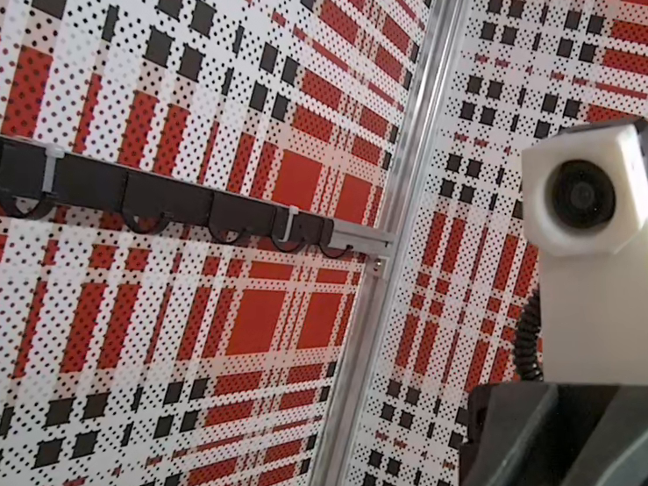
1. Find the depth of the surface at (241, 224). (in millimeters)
Roughly 573 mm from the viewpoint.
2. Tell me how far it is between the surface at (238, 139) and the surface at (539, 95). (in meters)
Approximately 0.398 m.
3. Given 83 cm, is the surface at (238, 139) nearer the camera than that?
Yes.
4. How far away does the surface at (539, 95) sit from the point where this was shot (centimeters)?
Maybe 76.0 cm.
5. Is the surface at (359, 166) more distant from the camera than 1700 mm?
No.
